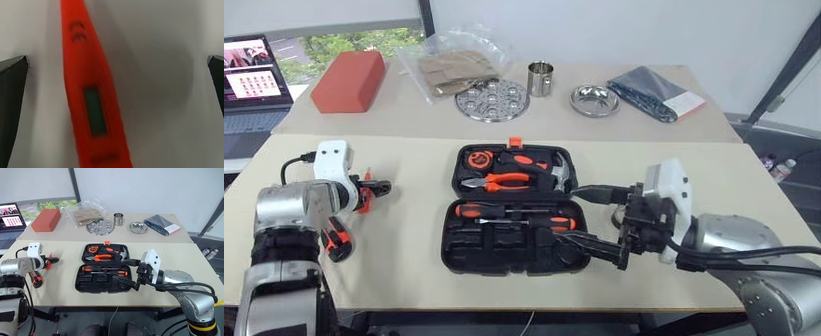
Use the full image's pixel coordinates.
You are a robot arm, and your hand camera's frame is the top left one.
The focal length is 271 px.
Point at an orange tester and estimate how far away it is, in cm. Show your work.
Position in the image: (87, 105)
Endpoints: (64, 75), (108, 66)
Size in pixels = √((108 - 64)² + (75 - 66)²) = 45 px
True size ≈ 1.6 cm
Distance from the camera = focal length × true size / size in pixels = 271 × 1.6 / 45 = 9.6 cm
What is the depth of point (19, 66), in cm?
9.3
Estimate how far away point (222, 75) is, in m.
0.09
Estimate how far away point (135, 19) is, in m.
0.11
